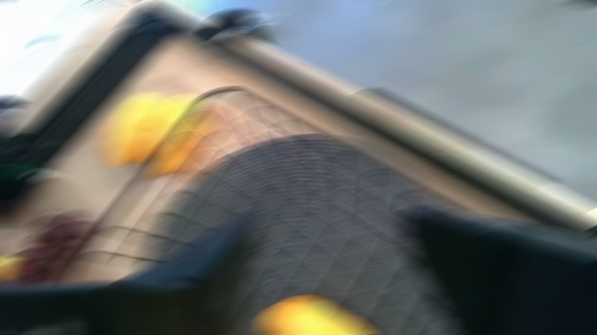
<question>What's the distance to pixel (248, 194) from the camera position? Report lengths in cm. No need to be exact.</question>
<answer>38 cm</answer>
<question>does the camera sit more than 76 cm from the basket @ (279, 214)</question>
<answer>no</answer>
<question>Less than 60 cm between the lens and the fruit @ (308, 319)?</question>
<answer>yes</answer>
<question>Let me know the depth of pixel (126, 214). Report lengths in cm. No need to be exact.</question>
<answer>41 cm</answer>
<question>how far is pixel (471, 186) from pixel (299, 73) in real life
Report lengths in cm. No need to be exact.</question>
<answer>26 cm</answer>
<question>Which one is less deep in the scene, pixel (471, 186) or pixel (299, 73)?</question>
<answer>pixel (471, 186)</answer>
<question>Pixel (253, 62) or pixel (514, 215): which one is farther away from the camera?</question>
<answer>pixel (253, 62)</answer>
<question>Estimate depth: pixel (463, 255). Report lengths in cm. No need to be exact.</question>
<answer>7 cm</answer>
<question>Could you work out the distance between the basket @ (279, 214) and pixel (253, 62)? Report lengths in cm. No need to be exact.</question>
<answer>24 cm</answer>
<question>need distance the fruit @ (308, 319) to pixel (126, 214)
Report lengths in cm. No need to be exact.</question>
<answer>30 cm</answer>
